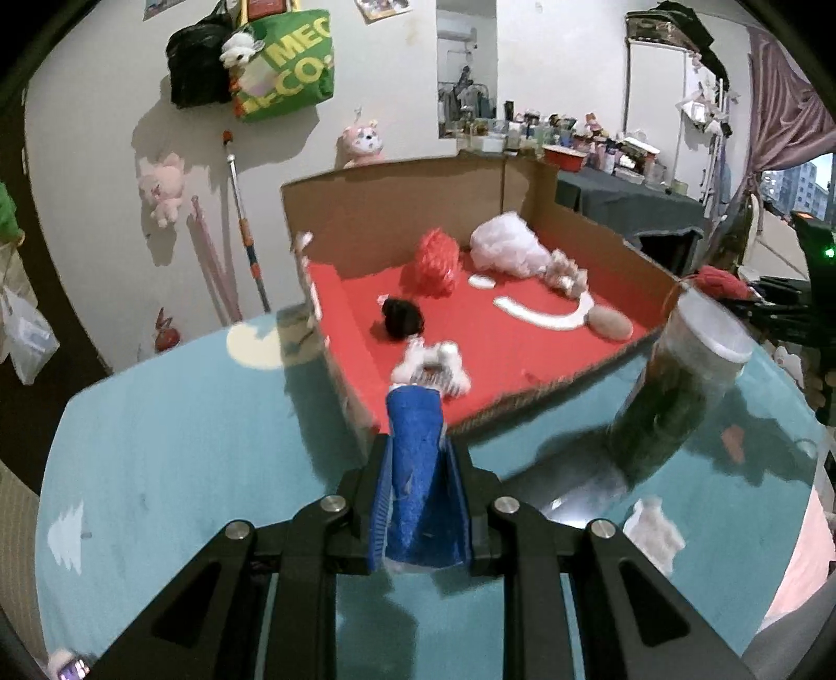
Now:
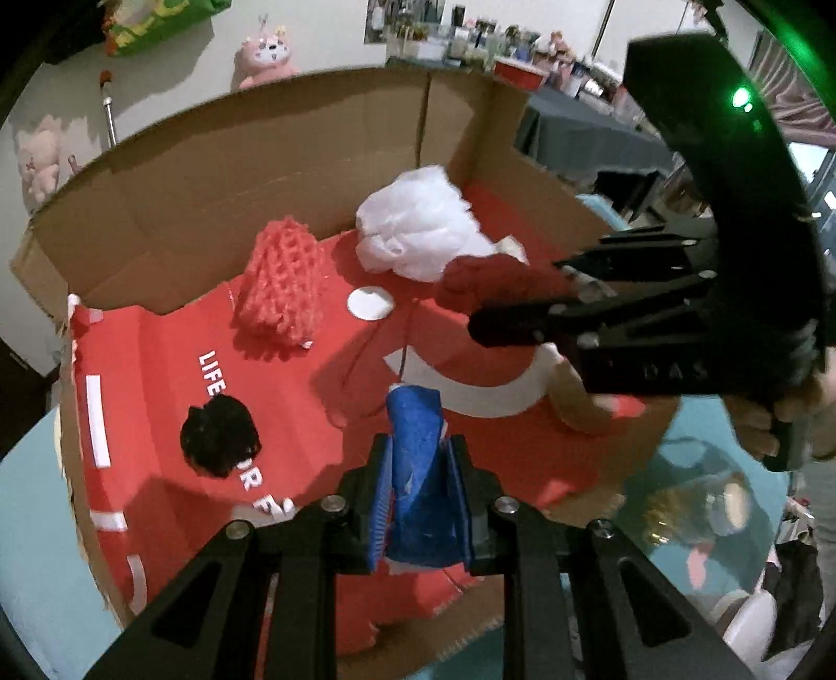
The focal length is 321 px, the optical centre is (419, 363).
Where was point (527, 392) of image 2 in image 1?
[576, 319]
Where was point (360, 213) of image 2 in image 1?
[474, 234]
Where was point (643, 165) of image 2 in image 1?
[678, 225]
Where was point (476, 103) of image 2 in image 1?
[531, 177]
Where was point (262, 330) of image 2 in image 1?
[427, 278]
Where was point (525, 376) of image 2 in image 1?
[574, 313]
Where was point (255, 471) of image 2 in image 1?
[420, 340]
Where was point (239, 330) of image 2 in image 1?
[405, 286]
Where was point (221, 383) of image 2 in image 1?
hidden
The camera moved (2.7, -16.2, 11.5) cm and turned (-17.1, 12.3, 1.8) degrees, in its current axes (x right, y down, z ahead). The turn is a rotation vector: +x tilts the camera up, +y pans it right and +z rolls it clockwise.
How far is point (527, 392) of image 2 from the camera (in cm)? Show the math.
Match in image 1: (576, 319)
Lens distortion: too large to triangulate
Depth by eye ≈ 19.6 cm
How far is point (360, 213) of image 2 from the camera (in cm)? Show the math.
Match in image 1: (474, 234)
Lens distortion: too large to triangulate
Depth by eye ≈ 19.6 cm
